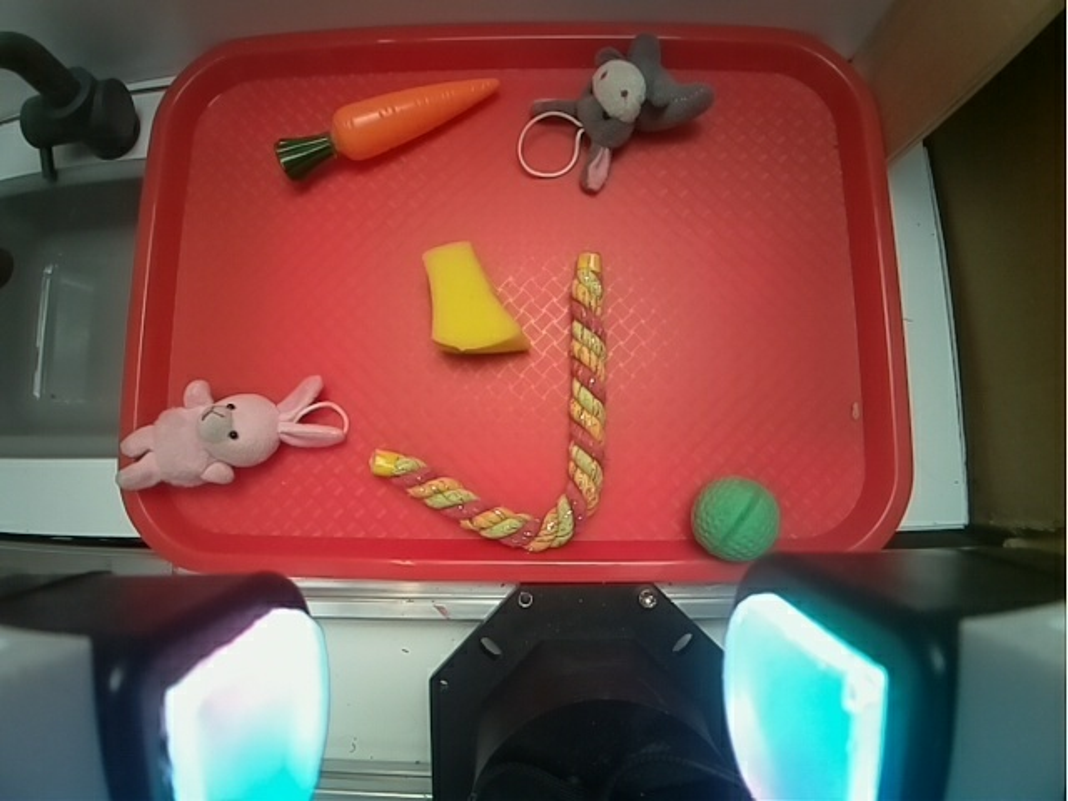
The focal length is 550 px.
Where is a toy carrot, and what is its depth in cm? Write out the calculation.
Location: (392, 120)
Endpoints: (277, 155), (494, 91)
Span in pixels = sqrt((494 - 277)^2 + (155 - 91)^2) = 226 px
Actual span ≈ 12.3 cm
Distance = focal length * actual span / span in pixels = 550 * 12.3 / 226 = 29.9 cm
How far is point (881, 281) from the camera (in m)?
0.278
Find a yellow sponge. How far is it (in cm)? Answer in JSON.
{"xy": [468, 301], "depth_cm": 26.7}
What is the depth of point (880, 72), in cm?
28.4
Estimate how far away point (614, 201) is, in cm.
29.9
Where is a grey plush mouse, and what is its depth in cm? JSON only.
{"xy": [621, 100], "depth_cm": 27.3}
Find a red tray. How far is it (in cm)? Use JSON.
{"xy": [735, 201], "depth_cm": 29.7}
